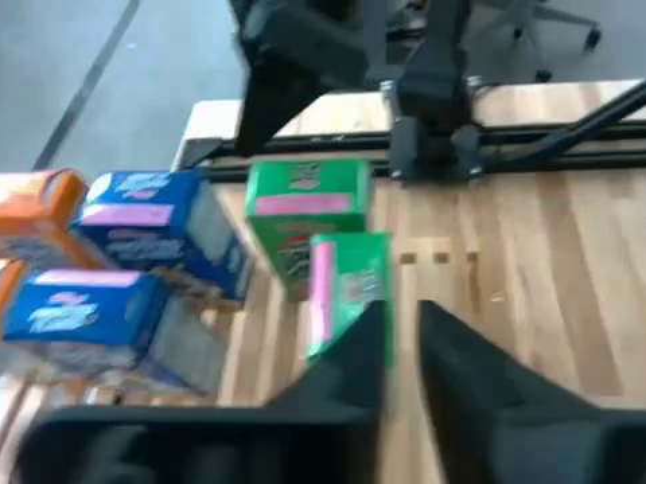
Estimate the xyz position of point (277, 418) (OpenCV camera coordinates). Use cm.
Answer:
(-0.4, 1.4, 3.5)

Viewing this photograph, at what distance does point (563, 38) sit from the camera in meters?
1.859

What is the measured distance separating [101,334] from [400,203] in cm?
44.3

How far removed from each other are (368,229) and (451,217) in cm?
34.7

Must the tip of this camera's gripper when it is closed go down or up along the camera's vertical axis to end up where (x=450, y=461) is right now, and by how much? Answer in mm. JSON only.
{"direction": "down", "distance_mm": 21}

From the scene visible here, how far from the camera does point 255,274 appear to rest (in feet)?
1.237

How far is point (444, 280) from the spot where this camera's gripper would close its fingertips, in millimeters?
248

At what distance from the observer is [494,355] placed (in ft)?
0.237

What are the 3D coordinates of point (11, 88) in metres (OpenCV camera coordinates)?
(-1.592, -0.793, 2.398)

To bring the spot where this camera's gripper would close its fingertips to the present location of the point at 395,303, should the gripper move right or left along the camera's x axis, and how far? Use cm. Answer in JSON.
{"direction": "right", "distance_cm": 3.6}

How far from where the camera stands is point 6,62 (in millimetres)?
2538

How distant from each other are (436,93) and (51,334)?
42.2 centimetres

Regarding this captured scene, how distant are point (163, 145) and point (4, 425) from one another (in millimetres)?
1775

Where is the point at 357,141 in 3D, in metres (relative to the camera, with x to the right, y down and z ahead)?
(0.053, -0.150, 0.651)

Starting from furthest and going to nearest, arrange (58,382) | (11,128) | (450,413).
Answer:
(11,128)
(58,382)
(450,413)

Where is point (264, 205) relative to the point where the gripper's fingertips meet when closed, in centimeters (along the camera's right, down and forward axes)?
(-5.4, -4.1, 14.8)

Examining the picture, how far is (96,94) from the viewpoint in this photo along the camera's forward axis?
224.6 centimetres

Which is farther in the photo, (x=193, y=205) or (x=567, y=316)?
(x=567, y=316)

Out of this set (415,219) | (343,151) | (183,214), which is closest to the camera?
(183,214)

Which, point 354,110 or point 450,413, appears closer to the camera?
point 450,413

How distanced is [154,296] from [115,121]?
84.28 inches

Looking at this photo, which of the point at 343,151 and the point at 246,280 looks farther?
the point at 343,151

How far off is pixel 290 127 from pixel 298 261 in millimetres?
460

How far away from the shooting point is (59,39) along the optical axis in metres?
2.590

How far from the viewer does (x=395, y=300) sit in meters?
0.342

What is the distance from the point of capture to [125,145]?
2.006 metres

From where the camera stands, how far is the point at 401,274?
1.157 ft
